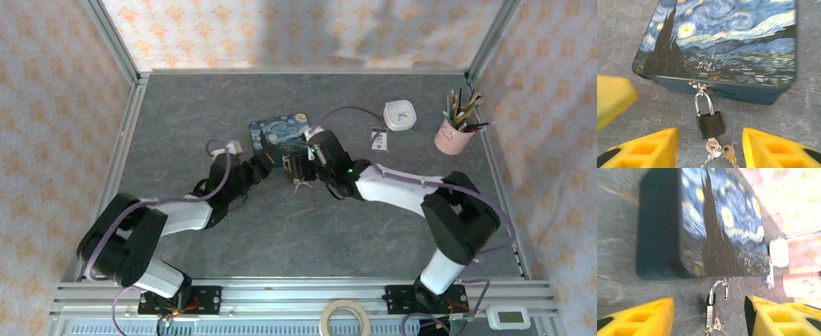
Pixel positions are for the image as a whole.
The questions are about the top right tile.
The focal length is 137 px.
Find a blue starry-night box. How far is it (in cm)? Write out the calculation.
Position in the image: (719, 46)
Edges: (638, 50), (795, 52)
Size in pixels = sqrt((795 - 638)^2 + (52 - 50)^2) = 157 px
Real size ≈ 17.1 cm
Depth = focal length * real size / size in pixels = 137 * 17.1 / 157 = 14.9 cm
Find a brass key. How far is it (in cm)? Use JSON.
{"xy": [727, 152], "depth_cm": 16.8}
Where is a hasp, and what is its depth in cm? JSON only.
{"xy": [700, 85], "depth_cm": 14.3}
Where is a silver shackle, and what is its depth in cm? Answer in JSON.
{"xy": [703, 101], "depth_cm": 20.1}
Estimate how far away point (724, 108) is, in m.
0.189
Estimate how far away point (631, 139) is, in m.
0.210
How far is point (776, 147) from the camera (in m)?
0.071
